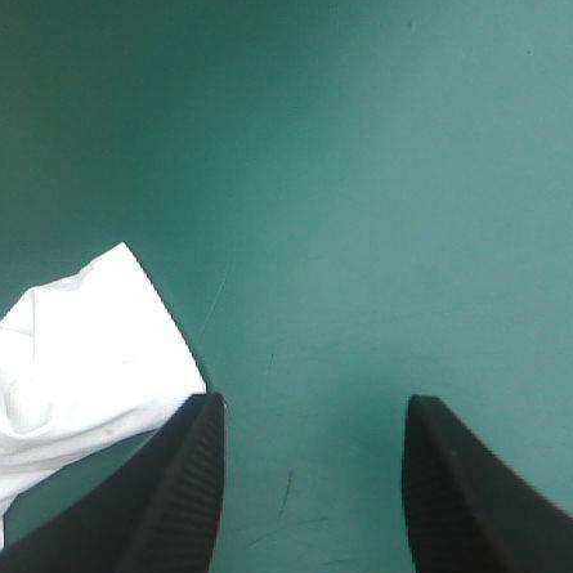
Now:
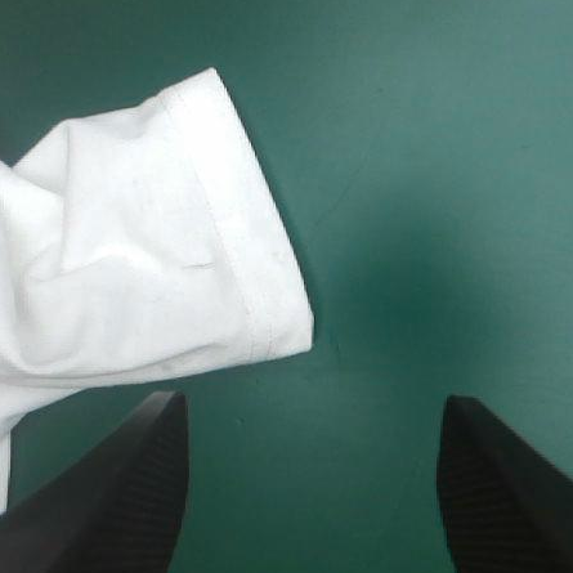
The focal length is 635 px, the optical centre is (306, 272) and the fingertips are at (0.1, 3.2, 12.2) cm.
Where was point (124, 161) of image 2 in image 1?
[71, 307]
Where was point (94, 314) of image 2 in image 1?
[57, 400]
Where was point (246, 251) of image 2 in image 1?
[154, 348]
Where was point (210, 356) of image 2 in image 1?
[137, 418]
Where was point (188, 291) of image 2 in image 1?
[118, 377]
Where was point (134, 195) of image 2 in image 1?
[79, 327]
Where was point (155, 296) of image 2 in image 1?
[96, 384]
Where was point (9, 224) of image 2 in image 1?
out of view
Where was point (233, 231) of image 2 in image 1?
[144, 338]
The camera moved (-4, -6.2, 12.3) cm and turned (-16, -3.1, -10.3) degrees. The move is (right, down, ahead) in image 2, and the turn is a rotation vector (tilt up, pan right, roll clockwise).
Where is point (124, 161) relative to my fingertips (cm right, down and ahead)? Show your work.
In image 1: (71, 307)
Lens distortion: small
Without the rotation = (71, 307) rotated by (16, 3.1, 10.3) degrees = (116, 88)
Shift in y = 88 - 161 = -73 px
Pixels from centre = 88 - 272 = -184 px
Depth = (focal length * move down - pixels from centre * move ahead) / shift = (635 * (-6.2) - (-184) * 12.3) / (-73) = (-3937 - (-2263.2)) / (-73) = -1673.8 / (-73) = 22.9 cm
Right of the camera = (x - centre x) * depth / focal length = (124 - 306) * 22.9 / 635 = -6.6 cm
Down from the camera = (y - centre y) * depth / focal length = (161 - 272) * 22.9 / 635 = -4.0 cm
Offset = (right, down, depth) - fingertips = (-6.6, -4.0, 22.9) - (0.1, 3.2, 12.2) = (-6.7, -7.2, 10.7) cm
Would the fingertips close on that exact spot? no
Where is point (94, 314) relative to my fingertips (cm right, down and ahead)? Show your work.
In image 1: (57, 400)
Lens distortion: small
Without the rotation = (57, 400) rotated by (16, 3.1, 10.3) degrees = (95, 179)
Shift in y = 179 - 314 = -135 px
Pixels from centre = 179 - 272 = -93 px
Depth = (focal length * move down - pixels from centre * move ahead) / shift = (635 * (-6.2) - (-93) * 12.3) / (-135) = (-3937 - (-1143.9)) / (-135) = -2793.1 / (-135) = 20.7 cm
Right of the camera = (x - centre x) * depth / focal length = (94 - 306) * 20.7 / 635 = -6.9 cm
Down from the camera = (y - centre y) * depth / focal length = (314 - 272) * 20.7 / 635 = 1.4 cm
Offset = (right, down, depth) - fingertips = (-6.9, 1.4, 20.7) - (0.1, 3.2, 12.2) = (-7.0, -1.8, 8.5) cm
Would the fingertips close on that exact spot? no
